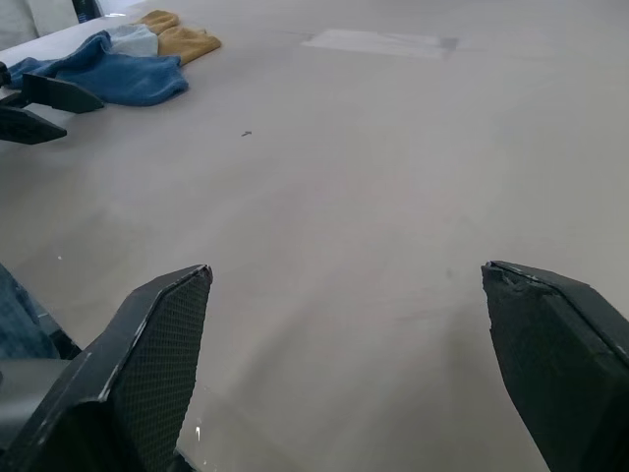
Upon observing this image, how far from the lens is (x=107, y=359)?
0.196 ft

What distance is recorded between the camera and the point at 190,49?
1.454 feet

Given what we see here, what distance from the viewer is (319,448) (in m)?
0.121

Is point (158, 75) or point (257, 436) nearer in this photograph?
point (257, 436)

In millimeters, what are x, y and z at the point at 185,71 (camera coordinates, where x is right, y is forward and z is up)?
(-136, 418, 182)

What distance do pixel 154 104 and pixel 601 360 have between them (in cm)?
39.0

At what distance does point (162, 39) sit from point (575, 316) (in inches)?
20.75

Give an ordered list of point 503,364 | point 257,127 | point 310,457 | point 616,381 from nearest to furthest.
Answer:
point 616,381
point 503,364
point 310,457
point 257,127

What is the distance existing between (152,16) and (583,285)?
667mm

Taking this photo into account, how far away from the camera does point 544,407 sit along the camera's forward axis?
0.071 metres

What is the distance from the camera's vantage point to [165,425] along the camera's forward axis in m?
0.069

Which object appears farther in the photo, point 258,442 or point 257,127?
point 257,127

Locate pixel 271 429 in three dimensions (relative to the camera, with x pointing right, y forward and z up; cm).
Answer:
(-1.3, 13.0, -6.6)

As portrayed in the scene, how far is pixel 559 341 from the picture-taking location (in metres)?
0.067

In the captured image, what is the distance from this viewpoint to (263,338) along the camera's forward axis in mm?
156

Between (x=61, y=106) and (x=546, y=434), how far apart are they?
447mm

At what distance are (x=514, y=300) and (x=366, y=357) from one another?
0.225ft

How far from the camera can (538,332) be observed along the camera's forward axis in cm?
7.3

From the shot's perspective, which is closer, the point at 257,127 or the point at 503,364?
the point at 503,364

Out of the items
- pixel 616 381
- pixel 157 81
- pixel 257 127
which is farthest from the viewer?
pixel 157 81

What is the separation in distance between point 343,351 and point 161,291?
85mm

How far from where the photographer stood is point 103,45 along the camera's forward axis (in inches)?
16.47

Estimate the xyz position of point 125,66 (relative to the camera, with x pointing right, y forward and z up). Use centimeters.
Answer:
(-19.3, 39.7, 17.9)
